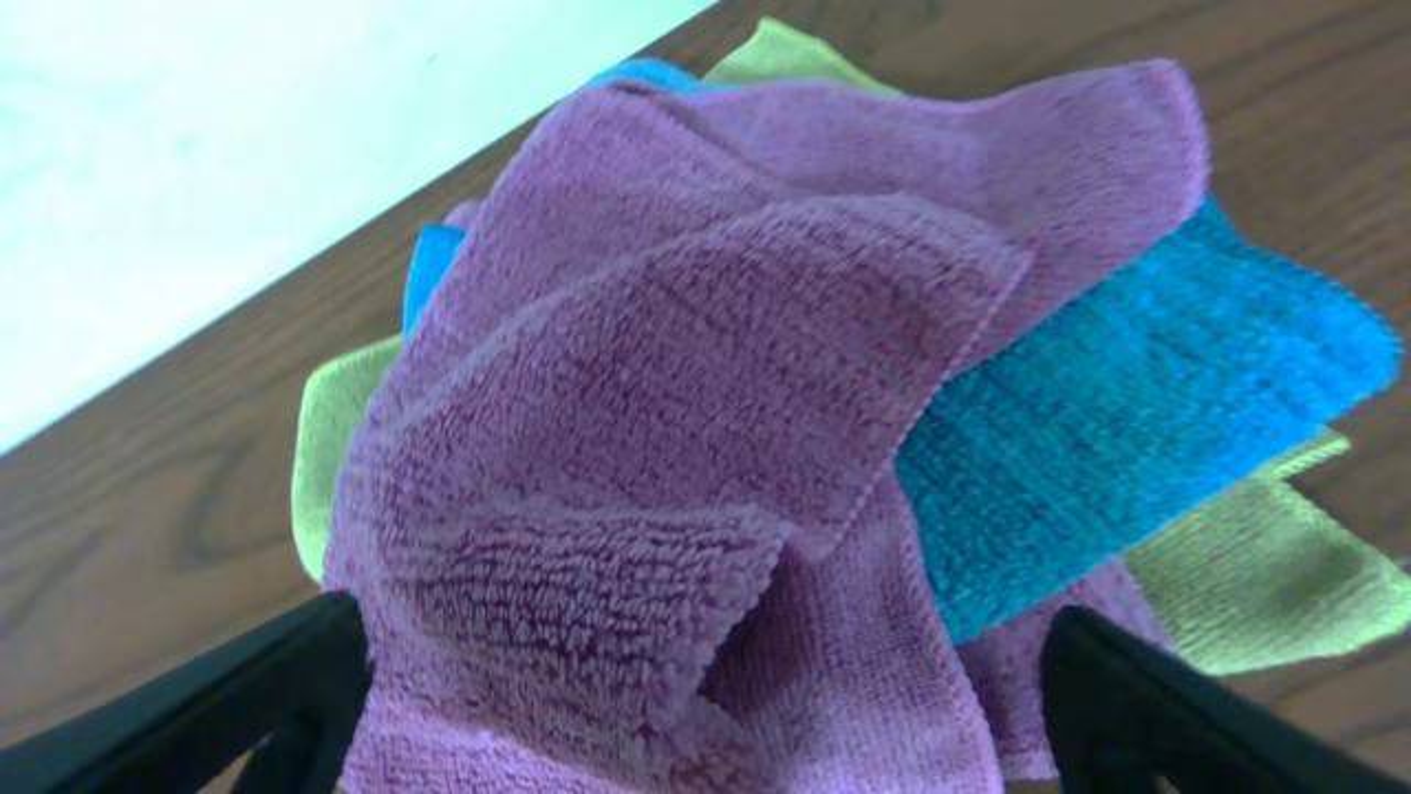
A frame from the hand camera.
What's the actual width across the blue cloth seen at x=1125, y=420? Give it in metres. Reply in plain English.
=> 0.044 meters or so.
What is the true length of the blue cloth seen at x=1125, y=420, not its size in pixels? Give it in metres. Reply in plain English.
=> I'd put the blue cloth seen at x=1125, y=420 at 0.093 meters.
